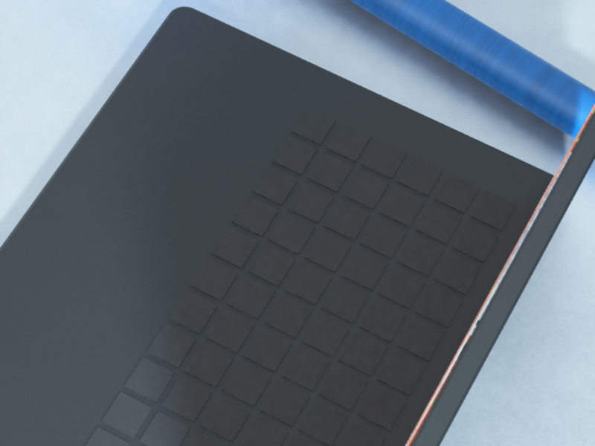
pixel 28,323 vs pixel 450,379 nearer: Pixel 450,379.
how much farther pixel 48,16 is than pixel 261,412: 11.5 cm.
camera-to-pixel 168,327 distance: 78.2 cm.
pixel 564,320 distance to camera: 80.5 cm.
pixel 134,128 range from camera: 83.5 cm.
